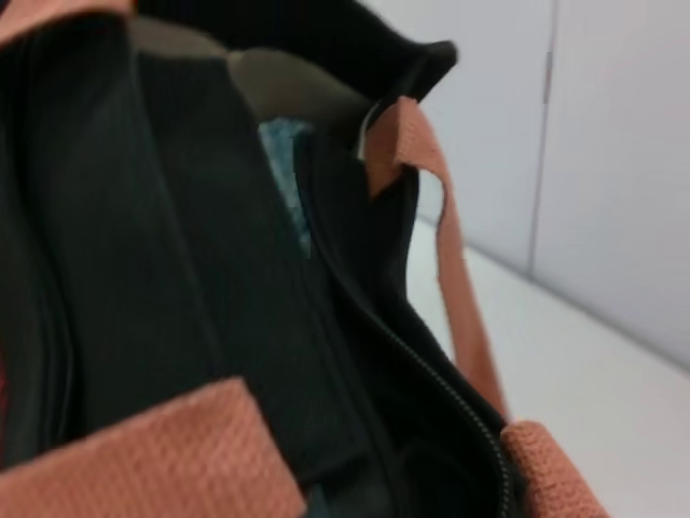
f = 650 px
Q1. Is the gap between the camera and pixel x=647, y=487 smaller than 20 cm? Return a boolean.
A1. False

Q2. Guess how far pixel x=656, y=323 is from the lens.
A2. 53.4 cm.

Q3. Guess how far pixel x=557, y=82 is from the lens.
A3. 56.2 cm.

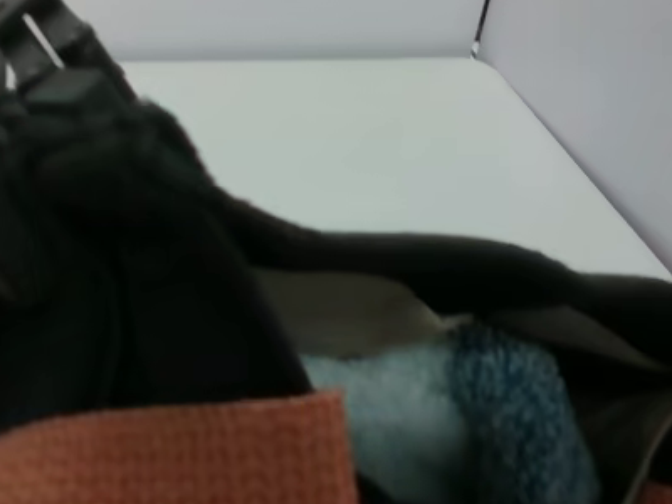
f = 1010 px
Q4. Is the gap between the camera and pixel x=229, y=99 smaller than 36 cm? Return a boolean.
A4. False

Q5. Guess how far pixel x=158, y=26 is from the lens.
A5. 75.1 cm.

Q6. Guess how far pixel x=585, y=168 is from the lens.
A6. 72.7 cm.

